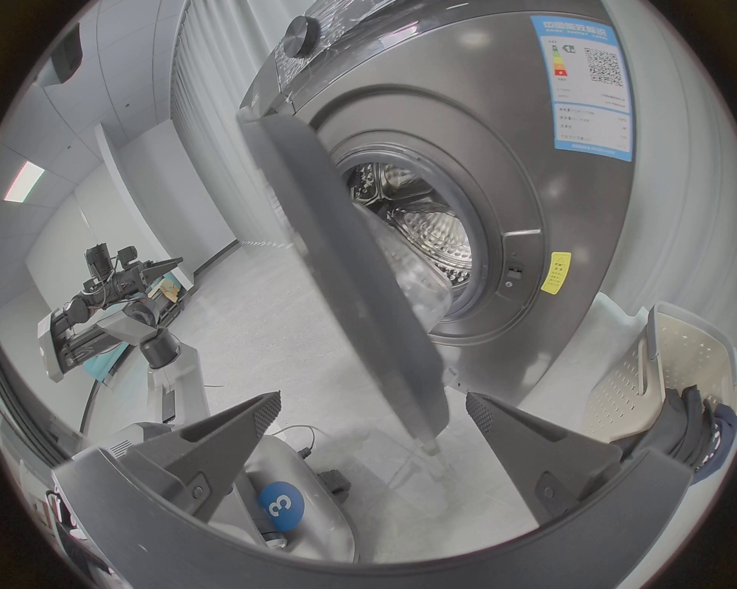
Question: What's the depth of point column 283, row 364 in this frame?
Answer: 32.4 in.

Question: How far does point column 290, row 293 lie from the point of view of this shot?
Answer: 50.3 in.

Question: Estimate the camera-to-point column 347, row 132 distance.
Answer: 8.3 in.

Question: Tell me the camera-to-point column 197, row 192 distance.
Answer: 90.2 in.

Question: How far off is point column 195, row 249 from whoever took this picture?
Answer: 94.4 in.

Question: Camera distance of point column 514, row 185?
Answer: 5.4 in.

